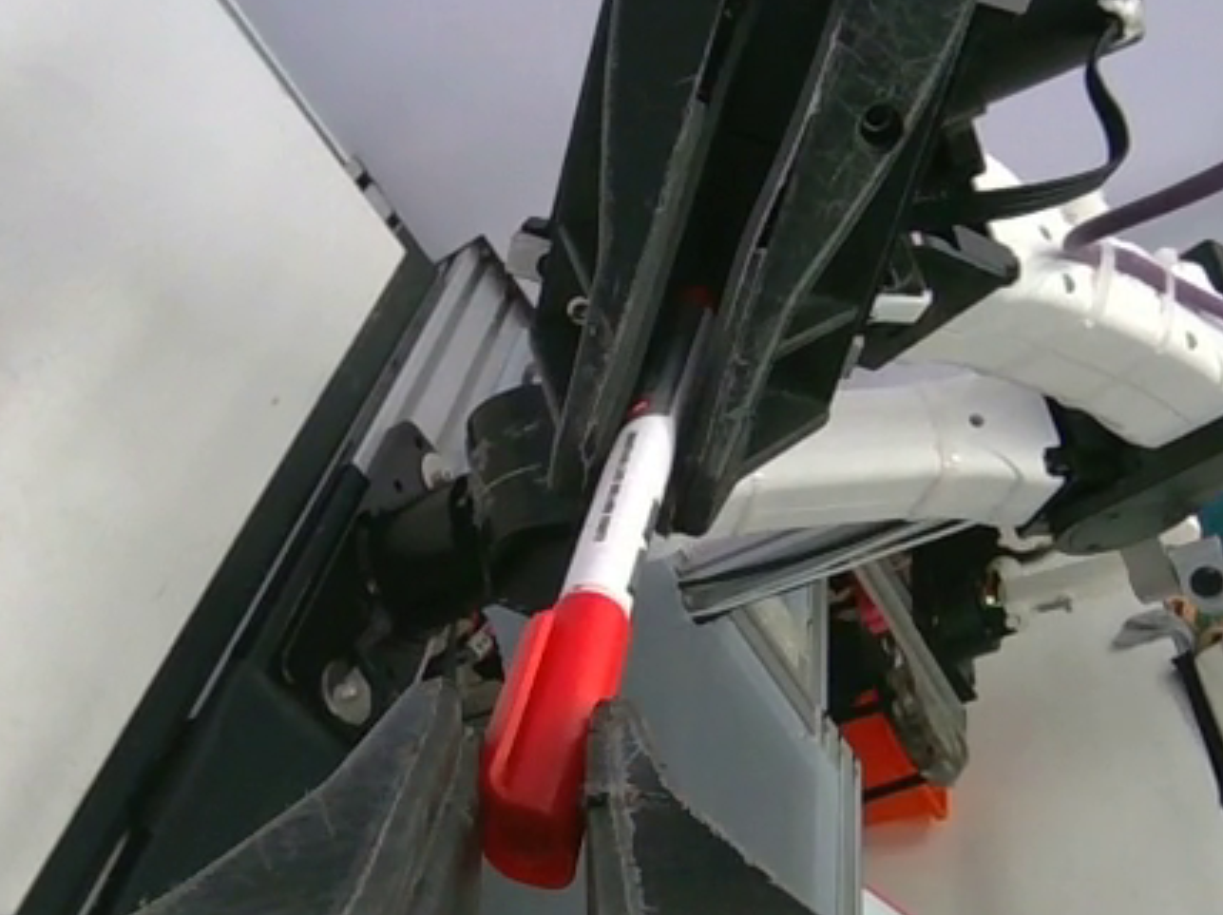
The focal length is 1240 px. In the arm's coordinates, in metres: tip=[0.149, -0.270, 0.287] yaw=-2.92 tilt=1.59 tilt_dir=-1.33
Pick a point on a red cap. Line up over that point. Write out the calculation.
Red cap: pixel (571, 651)
Going straight down, the gripper lands at: (526, 714)
Offset right in the picture ≈ 0.001 m
Offset up in the picture ≈ 0.008 m
Picture right, in the arm's axes = (cos(yaw), sin(yaw)) = (cos(-2.92), sin(-2.92)) = (-0.976, -0.220)
Picture up, in the arm's axes = (-sin(yaw), cos(yaw)) = (0.220, -0.976)
Move = offset right · picture right + offset up · picture up = 0.001 · (-0.976, -0.220) + 0.008 · (0.220, -0.976) = (0.001, -0.008) m
Target = tip + move = (0.149, -0.270) + (0.001, -0.008) = (0.150, -0.278) m
Length of the move = √(0.001² + (-0.008)²) = 0.008 m
Lined up before the move (within 0.02 m)? 0.008 < 0.02, so yes
